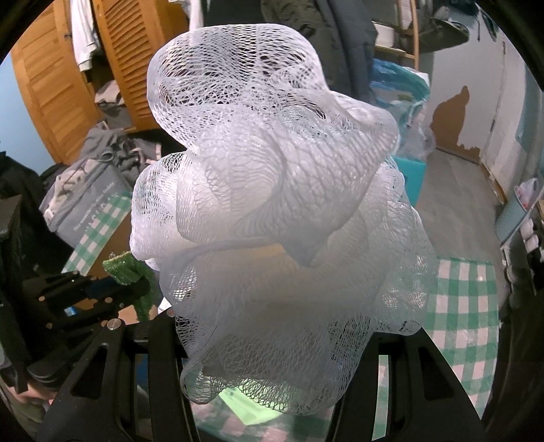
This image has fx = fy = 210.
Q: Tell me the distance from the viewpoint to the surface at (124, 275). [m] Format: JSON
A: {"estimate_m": 0.136}
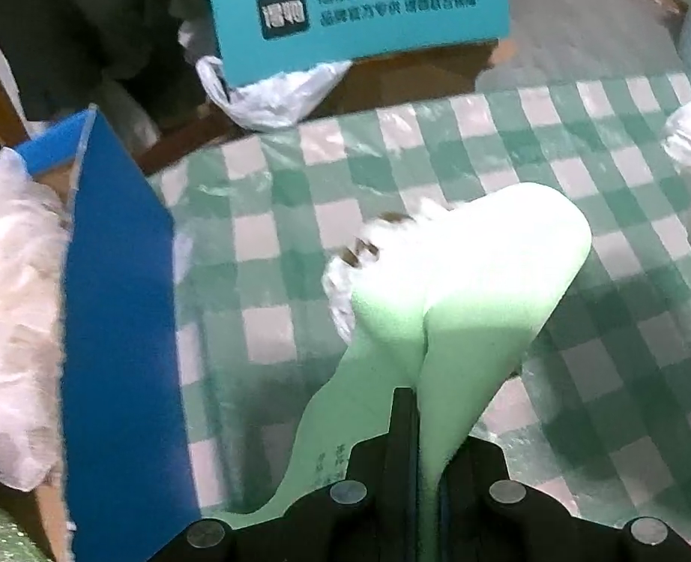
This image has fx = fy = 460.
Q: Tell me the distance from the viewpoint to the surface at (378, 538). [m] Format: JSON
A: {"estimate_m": 0.071}
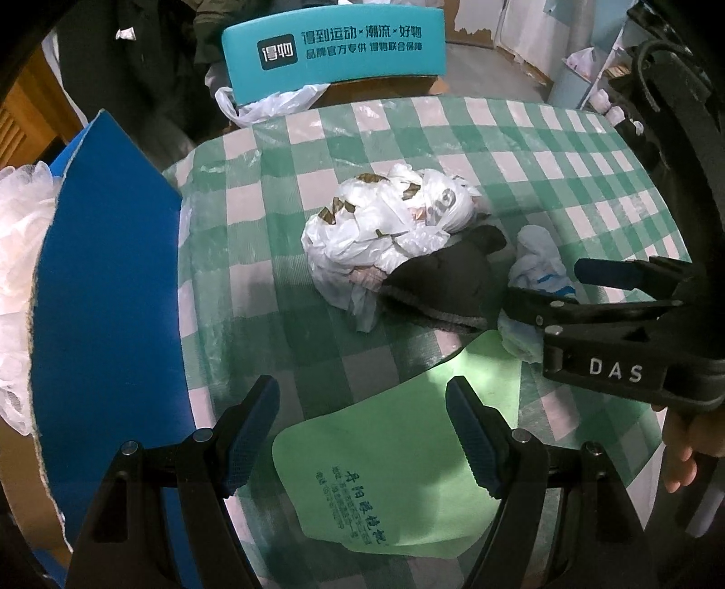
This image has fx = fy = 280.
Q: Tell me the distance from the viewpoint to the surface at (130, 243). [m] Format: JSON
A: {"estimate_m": 0.113}
